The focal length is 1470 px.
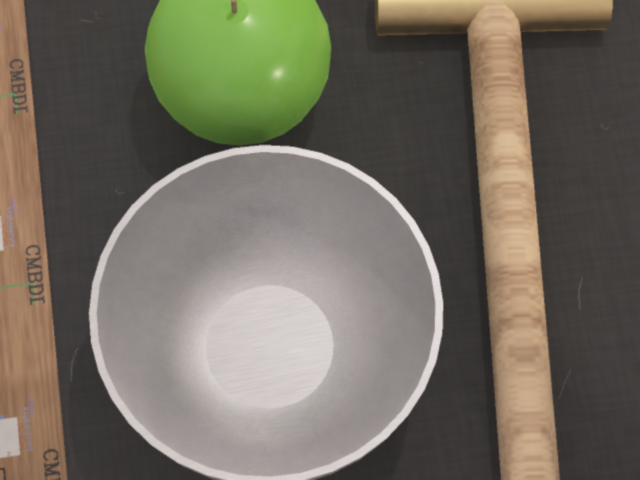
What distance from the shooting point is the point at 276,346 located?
654 mm

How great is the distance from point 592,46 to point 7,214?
92.3 centimetres

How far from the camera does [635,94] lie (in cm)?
70.2

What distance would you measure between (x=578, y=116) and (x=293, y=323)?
17.0 centimetres

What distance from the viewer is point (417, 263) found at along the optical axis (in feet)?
2.038

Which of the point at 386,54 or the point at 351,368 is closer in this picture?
the point at 351,368

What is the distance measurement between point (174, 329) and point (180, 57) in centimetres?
12.0

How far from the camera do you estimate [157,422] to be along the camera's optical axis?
61.4 centimetres

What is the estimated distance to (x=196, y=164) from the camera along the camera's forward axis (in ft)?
2.037

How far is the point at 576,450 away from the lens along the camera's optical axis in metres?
0.644

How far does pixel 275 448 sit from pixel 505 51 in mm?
212

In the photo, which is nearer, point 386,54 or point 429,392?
point 429,392

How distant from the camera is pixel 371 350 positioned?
647mm

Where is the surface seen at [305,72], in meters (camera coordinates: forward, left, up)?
(0.640, 0.006, 0.073)

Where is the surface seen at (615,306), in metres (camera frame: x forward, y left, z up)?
(0.666, -0.134, -0.030)

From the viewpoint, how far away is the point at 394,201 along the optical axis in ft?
2.022

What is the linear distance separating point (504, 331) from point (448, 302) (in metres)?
0.038

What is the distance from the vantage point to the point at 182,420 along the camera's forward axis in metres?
0.628

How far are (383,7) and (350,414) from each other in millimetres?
193

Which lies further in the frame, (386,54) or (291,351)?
(386,54)

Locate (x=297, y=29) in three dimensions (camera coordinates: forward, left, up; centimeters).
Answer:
(63.5, 1.0, 9.1)
